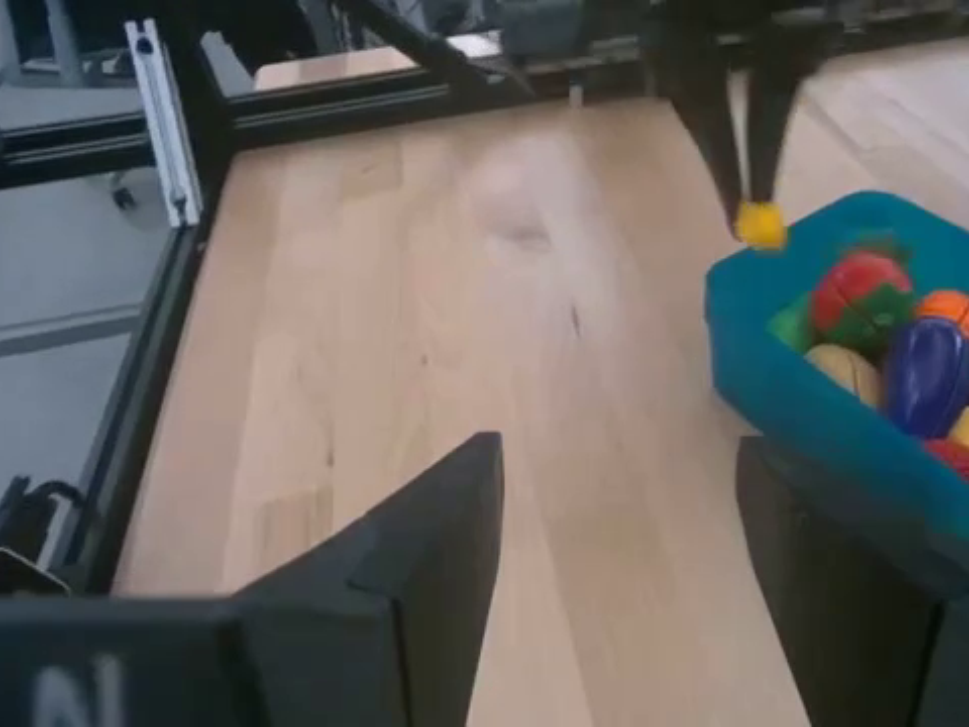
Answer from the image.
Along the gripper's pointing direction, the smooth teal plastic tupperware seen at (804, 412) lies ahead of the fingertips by 16.3 centimeters.
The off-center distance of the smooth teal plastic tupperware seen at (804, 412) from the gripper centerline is 9.2 centimeters right.
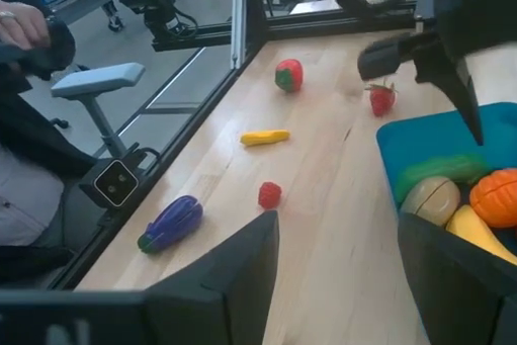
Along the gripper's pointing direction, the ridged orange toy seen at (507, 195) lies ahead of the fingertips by 13.5 centimeters.
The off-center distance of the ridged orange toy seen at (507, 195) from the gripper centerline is 14.2 centimeters right.
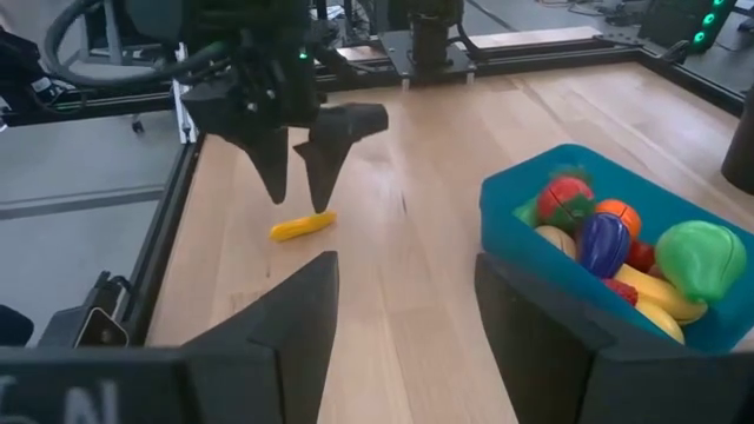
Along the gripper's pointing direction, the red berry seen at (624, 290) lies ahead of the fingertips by 13.2 centimeters.
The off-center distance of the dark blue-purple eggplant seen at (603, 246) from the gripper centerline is 15.9 centimeters right.
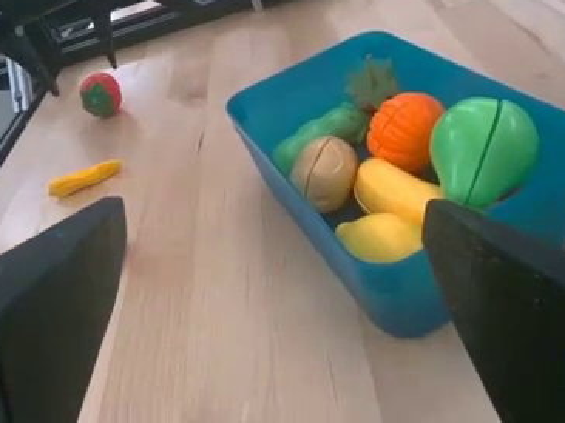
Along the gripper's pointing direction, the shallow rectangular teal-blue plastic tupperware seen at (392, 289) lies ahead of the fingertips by 8.1 centimeters.
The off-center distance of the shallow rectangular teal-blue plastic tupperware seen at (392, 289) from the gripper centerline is 5.6 centimeters right.
